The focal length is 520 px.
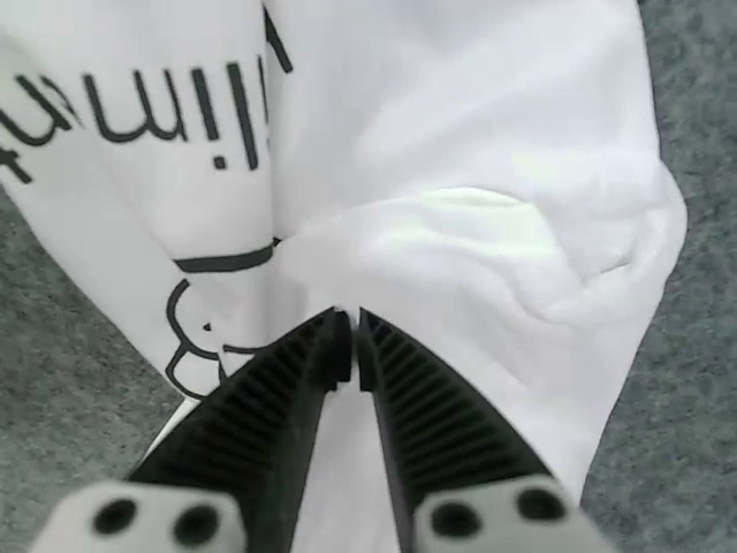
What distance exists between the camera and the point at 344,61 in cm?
12.0

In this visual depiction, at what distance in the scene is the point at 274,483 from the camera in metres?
0.086

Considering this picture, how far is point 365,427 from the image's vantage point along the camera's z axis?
17.0 centimetres

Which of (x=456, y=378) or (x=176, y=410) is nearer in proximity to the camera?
(x=456, y=378)

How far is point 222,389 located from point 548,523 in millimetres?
63

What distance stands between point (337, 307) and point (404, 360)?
3.9 centimetres

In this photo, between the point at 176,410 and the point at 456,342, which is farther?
the point at 176,410

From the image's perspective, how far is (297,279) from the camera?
5.73 inches

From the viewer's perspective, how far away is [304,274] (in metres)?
0.145

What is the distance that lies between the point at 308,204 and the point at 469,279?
0.047 metres

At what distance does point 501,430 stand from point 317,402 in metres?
0.044

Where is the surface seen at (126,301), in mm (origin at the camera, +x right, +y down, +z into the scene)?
(-67, 9, 149)

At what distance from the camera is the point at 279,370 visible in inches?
4.39

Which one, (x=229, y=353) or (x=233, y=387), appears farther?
(x=229, y=353)

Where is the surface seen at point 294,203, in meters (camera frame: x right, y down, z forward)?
(-0.018, -0.017, 0.136)

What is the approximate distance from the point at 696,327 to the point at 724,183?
44 mm

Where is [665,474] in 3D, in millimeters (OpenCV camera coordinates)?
(105, 71, 182)

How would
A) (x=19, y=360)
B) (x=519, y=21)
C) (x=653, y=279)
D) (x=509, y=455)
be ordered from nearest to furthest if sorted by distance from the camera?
1. (x=509, y=455)
2. (x=519, y=21)
3. (x=653, y=279)
4. (x=19, y=360)

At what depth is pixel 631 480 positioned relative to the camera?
0.605 ft

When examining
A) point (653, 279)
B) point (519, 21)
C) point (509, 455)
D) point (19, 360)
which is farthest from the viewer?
point (19, 360)

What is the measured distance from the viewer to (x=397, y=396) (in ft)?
0.342

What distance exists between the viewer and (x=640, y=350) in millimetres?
157

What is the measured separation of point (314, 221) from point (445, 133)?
0.133ft
